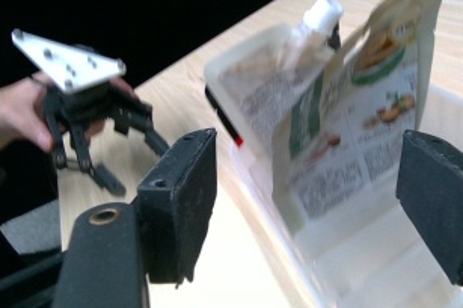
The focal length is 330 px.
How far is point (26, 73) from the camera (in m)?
1.001
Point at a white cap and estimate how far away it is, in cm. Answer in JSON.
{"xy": [321, 17], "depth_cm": 20.2}
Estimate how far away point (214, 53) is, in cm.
60.3
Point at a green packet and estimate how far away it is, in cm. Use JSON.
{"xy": [337, 141], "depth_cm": 20.3}
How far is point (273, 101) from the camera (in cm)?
23.4
